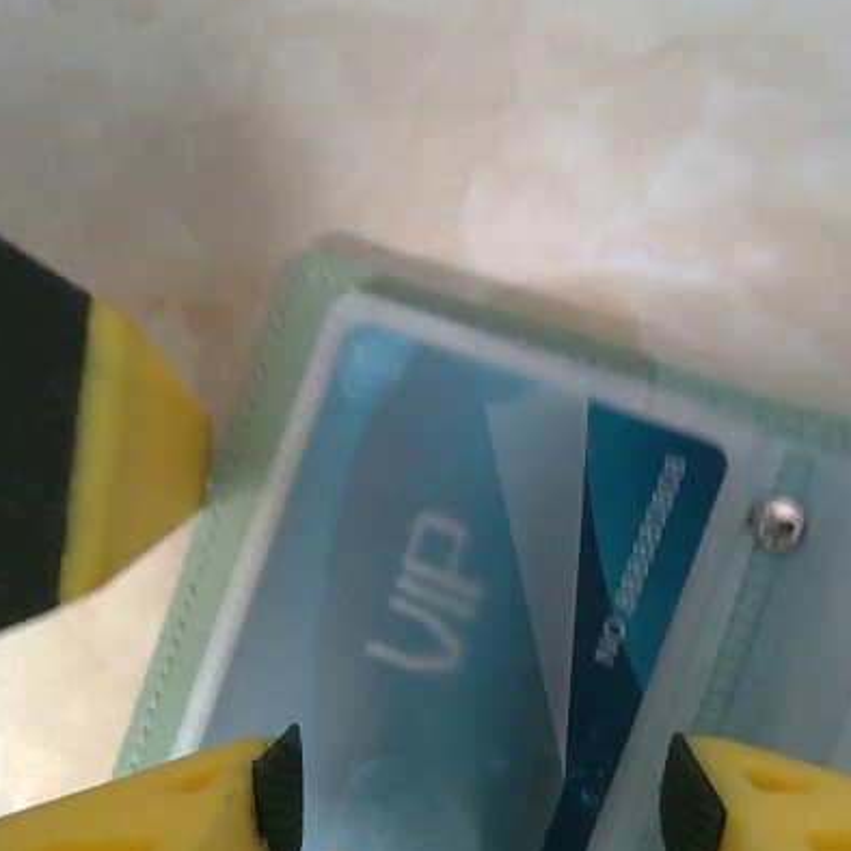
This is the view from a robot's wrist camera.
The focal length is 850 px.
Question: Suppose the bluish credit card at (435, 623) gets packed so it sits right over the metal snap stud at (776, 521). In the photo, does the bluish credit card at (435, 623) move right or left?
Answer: Right.

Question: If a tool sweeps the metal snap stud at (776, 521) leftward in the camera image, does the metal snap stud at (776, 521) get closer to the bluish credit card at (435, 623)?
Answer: Yes.

